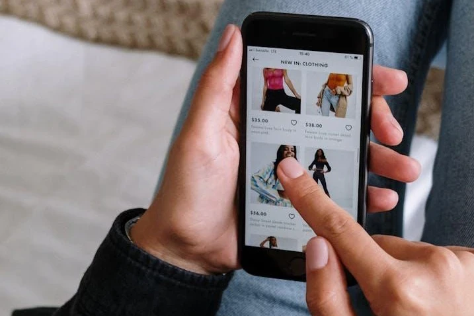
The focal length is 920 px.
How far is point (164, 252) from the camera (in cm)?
47.9
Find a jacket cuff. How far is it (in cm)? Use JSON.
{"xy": [147, 296], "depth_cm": 46.1}
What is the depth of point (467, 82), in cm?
52.2
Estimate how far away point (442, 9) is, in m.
0.57
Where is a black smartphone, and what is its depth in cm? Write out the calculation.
Location: (301, 127)
Edge pixels: (276, 276), (317, 16)
Span in pixels = √((317 - 276)² + (276 - 16)²) = 263 px
Real span ≈ 13.8 cm
Depth = focal length · real span / span in pixels = 920 · 13.8 / 263 = 48.3 cm
